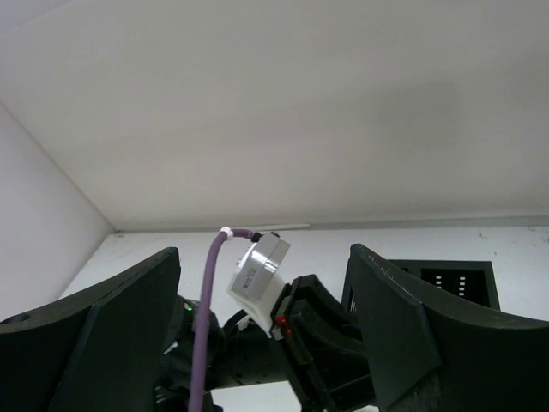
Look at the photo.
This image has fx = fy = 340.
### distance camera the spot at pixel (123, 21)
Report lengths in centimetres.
It's roughly 57.1 cm from the lens.

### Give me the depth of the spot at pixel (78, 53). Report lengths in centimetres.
64.0 cm, roughly.

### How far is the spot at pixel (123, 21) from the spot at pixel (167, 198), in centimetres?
About 42.8 cm.

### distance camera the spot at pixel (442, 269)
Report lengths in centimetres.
Looks like 45.0 cm.

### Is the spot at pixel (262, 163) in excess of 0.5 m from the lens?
Yes.

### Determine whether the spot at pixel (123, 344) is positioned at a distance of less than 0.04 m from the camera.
No.

